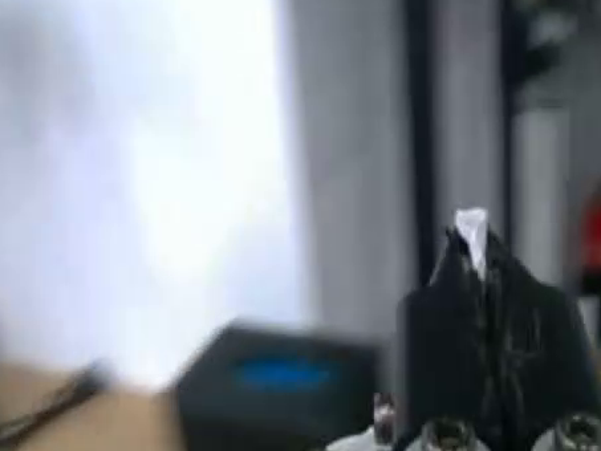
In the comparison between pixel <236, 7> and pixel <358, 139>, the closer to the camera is pixel <236, 7>.
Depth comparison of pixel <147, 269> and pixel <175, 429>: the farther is pixel <147, 269>.
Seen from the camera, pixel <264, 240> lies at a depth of 0.740 m.
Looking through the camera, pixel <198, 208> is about 0.775 m away.
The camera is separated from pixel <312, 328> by 0.743 m.
